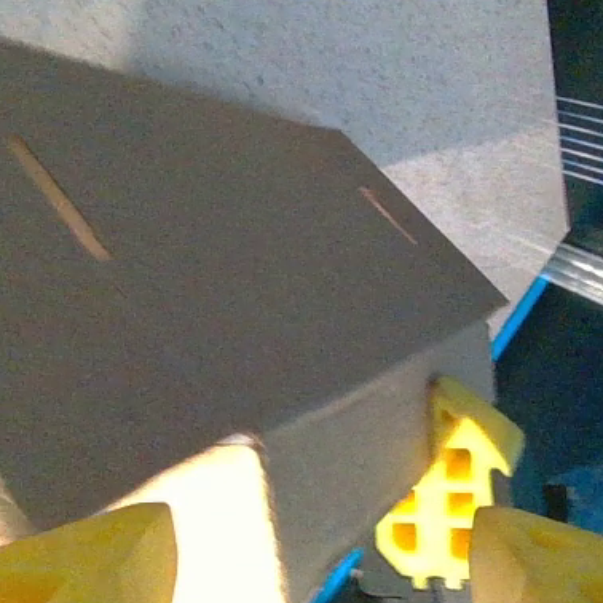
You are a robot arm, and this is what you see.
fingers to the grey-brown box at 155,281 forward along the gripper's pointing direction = 6.4 centimetres.
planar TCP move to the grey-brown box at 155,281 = 3.9 centimetres left and 1.3 centimetres up.
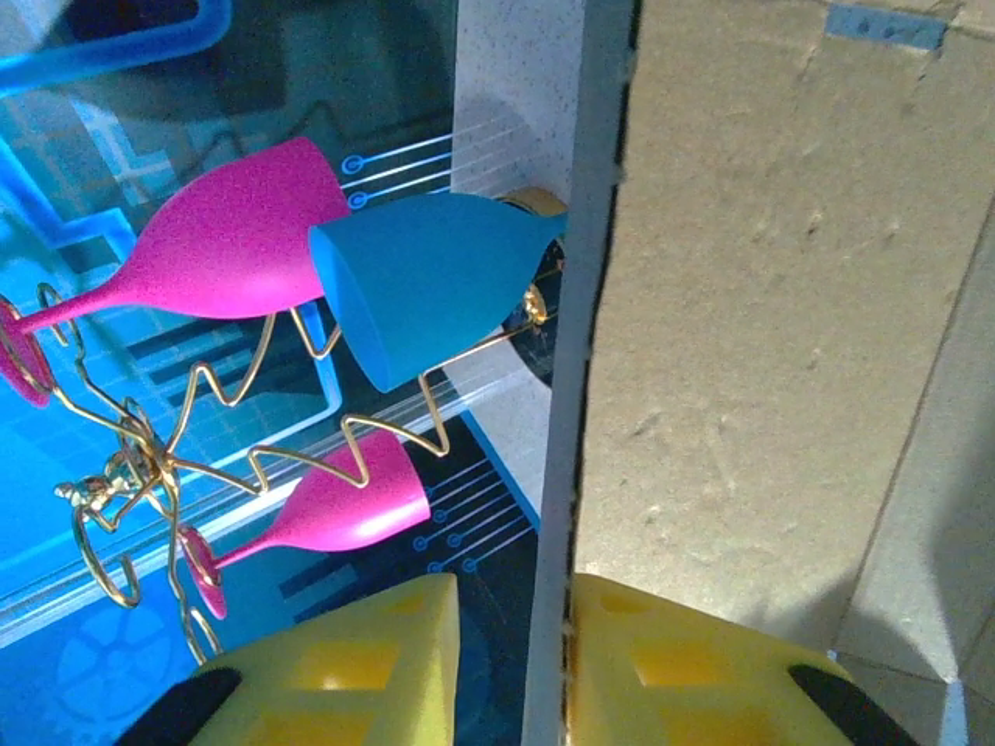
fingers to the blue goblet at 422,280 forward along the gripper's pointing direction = 18.2 centimetres.
